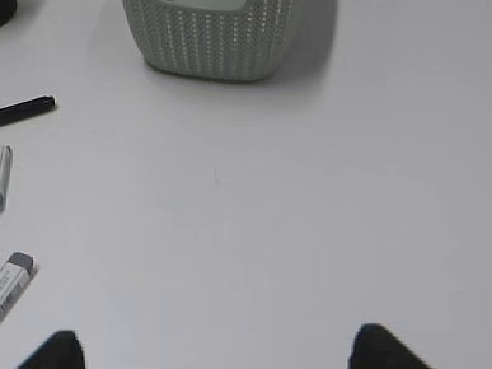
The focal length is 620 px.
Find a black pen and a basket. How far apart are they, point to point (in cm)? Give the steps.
Black pen: pixel (13, 113), depth ~ 49.5 cm
Basket: pixel (202, 20), depth ~ 47.4 cm
Gap across the image ~ 16.4 cm
Depth gap = 49.5 - 47.4 = 2.1 cm
Distance = sqrt(gap across the image**2 + depth gap**2) = sqrt(16.4**2 + 2.1**2) = 16.5 cm
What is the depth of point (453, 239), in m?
0.433
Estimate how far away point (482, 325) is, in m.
0.392
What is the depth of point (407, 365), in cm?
10.1
